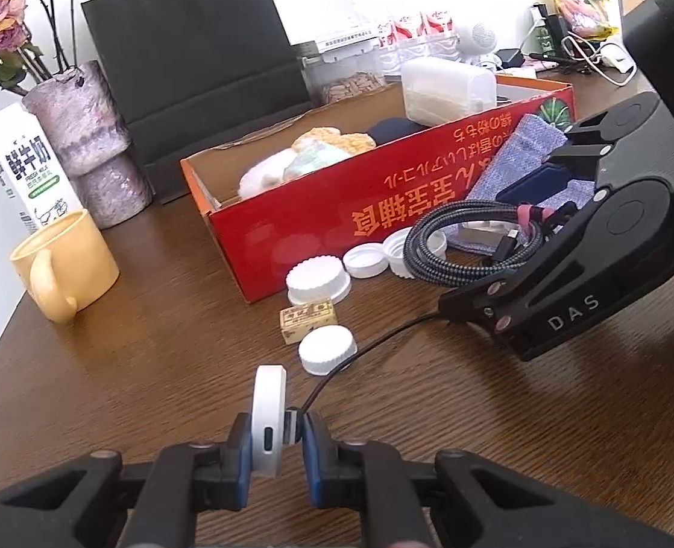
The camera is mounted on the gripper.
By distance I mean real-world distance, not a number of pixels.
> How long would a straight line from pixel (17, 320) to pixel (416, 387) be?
452 millimetres
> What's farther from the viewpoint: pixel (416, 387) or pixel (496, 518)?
pixel (416, 387)
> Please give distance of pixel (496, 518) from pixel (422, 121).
395 millimetres
